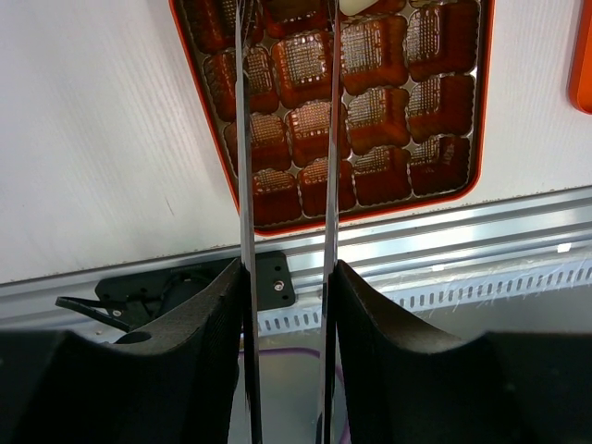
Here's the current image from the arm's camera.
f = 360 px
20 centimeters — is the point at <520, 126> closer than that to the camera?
nope

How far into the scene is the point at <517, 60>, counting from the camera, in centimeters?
27.8 centimeters

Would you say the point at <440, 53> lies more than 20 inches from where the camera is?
nope

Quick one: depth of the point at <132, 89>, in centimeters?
27.6 centimeters

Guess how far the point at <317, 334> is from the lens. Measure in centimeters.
43.0 centimeters

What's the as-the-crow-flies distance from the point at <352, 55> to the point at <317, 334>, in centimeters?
30.4 centimeters

